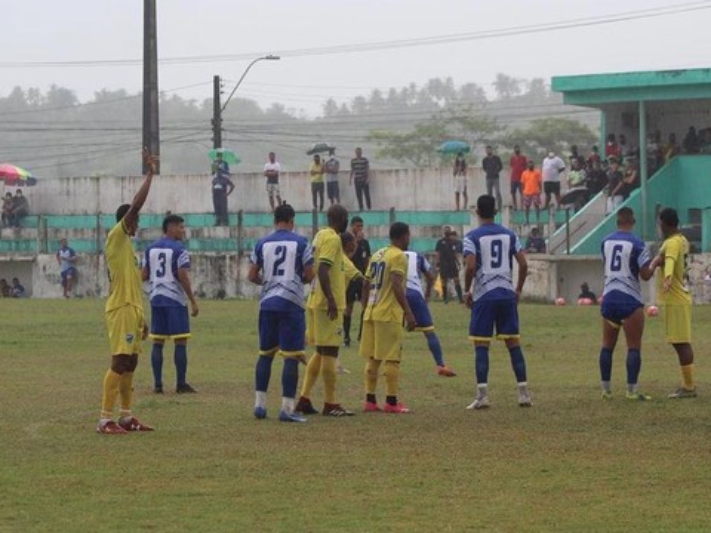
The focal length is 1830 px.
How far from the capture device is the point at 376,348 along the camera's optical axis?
1915cm

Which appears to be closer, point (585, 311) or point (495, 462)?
point (495, 462)

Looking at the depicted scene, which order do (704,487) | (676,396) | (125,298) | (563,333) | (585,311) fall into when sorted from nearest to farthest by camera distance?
1. (704,487)
2. (125,298)
3. (676,396)
4. (563,333)
5. (585,311)

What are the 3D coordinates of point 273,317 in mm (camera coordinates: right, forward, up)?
(-811, 18035, -504)

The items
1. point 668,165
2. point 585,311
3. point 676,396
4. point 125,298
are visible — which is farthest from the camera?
point 668,165

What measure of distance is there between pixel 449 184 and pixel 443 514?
136 ft

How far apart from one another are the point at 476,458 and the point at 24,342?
721 inches

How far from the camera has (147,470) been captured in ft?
47.7

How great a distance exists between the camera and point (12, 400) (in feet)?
68.7

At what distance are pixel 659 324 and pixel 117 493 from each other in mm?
23128

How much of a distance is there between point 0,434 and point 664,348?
1470 cm

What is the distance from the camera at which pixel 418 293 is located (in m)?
22.5

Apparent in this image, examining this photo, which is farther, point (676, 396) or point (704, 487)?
point (676, 396)

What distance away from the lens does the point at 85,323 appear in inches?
1490

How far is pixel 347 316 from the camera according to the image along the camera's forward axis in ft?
90.8

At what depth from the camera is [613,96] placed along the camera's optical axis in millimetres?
47978

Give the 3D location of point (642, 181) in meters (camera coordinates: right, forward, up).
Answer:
(7.14, 45.70, 2.12)

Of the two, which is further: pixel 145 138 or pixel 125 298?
pixel 145 138

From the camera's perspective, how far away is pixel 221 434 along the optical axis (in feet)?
56.1

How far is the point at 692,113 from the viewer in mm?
48612

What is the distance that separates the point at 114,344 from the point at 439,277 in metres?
29.1

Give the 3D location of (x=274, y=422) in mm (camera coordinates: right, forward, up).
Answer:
(-800, 18129, -1549)

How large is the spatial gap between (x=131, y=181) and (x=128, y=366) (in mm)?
43922
